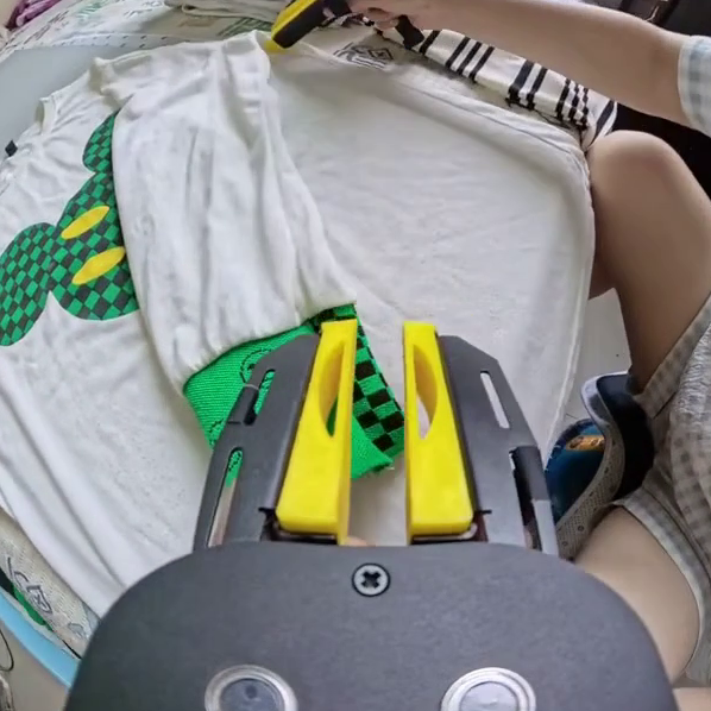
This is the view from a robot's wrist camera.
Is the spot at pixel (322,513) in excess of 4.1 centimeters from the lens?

yes

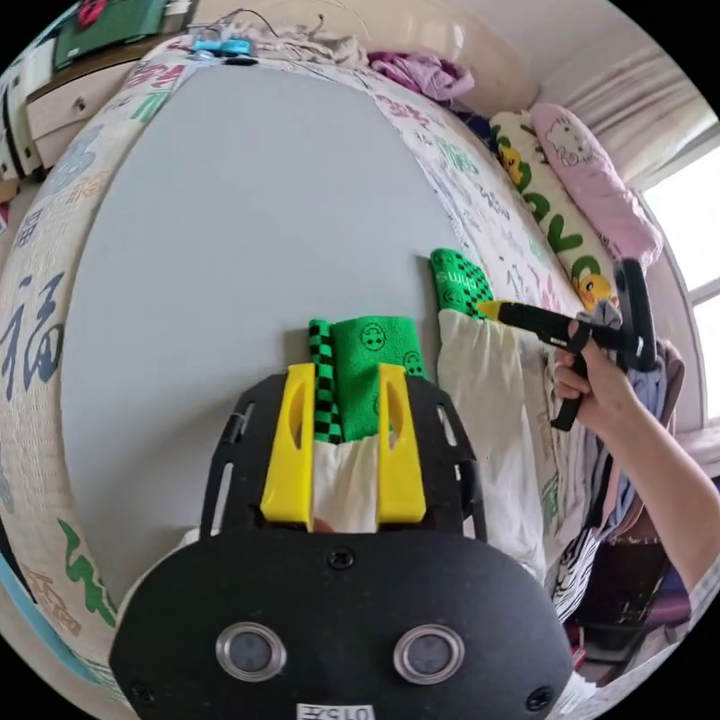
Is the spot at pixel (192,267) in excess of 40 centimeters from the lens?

no

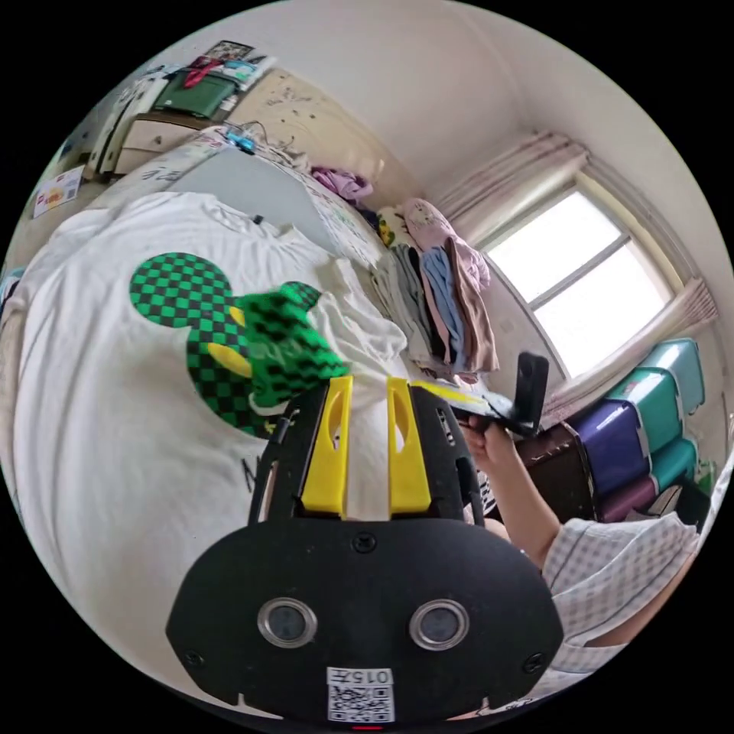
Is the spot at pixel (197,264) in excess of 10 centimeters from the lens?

yes

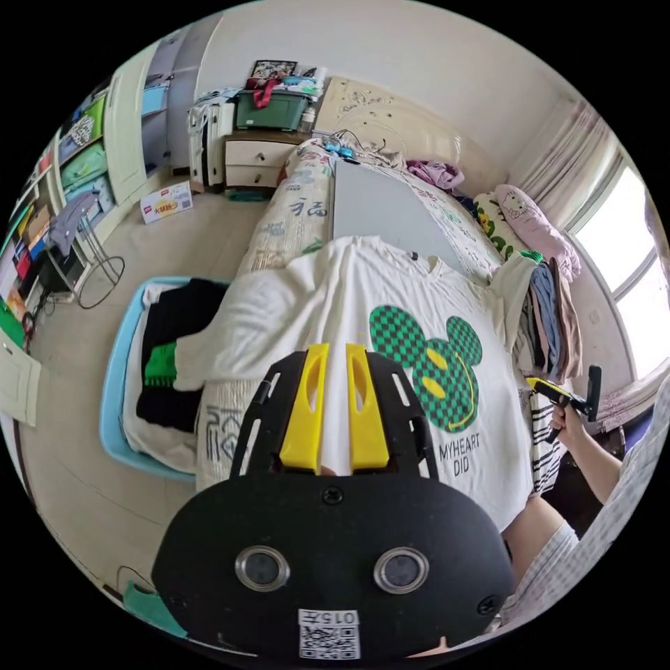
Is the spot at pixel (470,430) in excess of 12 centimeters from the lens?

yes

